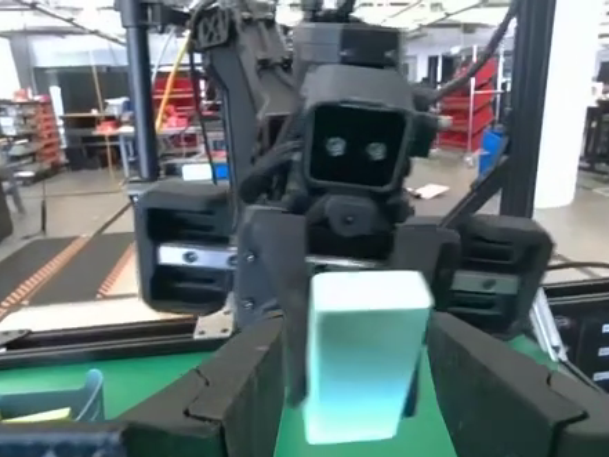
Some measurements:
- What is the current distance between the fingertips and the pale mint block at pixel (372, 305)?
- About 0.3 in
